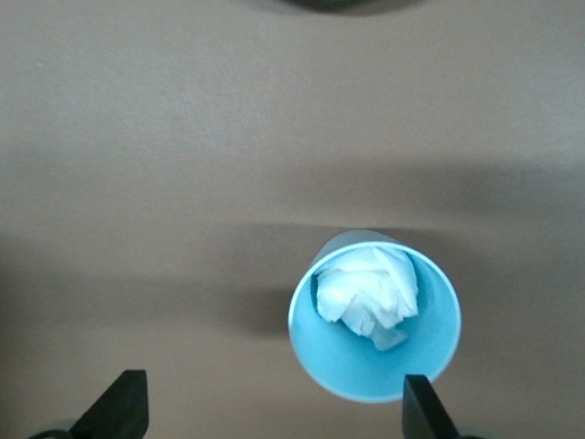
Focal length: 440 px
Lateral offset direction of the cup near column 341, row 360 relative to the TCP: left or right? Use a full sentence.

To center on the cup near column 341, row 360, the arm must translate right.

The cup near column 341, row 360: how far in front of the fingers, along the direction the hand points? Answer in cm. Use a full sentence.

Along where the gripper points, the separation between its tips and the cup near column 341, row 360 is 6.5 centimetres.

